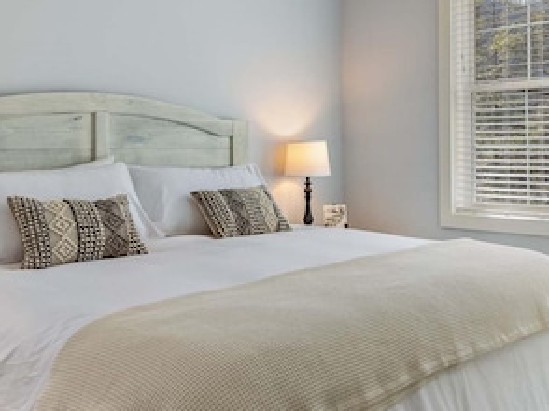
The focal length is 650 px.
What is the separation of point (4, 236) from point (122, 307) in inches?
36.8

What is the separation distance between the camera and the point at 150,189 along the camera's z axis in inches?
126

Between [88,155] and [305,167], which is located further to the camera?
[305,167]

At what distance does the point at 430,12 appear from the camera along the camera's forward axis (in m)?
4.16

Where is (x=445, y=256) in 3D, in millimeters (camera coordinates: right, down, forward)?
(619, 182, 2424)

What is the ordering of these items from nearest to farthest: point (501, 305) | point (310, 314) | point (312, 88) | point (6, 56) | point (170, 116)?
point (310, 314) → point (501, 305) → point (6, 56) → point (170, 116) → point (312, 88)

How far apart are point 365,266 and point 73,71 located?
1846mm

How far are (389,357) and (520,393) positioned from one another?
24.1 inches

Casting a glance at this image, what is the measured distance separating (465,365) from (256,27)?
9.39 ft

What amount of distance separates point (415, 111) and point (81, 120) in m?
2.20

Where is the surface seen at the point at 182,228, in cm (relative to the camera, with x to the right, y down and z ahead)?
(-46, 11, 323)

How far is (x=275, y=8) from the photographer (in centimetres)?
422

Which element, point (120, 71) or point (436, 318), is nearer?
point (436, 318)

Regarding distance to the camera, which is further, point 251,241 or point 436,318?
point 251,241

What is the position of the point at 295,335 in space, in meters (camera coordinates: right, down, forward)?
(0.05, 0.30, 1.52)

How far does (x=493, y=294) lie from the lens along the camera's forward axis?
2027 millimetres

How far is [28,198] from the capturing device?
2.50 meters

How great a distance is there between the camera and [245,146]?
3969 mm

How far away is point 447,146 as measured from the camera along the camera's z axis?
13.6 feet

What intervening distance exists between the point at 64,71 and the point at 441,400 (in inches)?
94.0

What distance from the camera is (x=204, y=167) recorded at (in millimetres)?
3743

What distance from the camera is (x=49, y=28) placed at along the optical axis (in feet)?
10.2

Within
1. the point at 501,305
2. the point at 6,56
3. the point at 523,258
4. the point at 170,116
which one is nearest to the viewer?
the point at 501,305
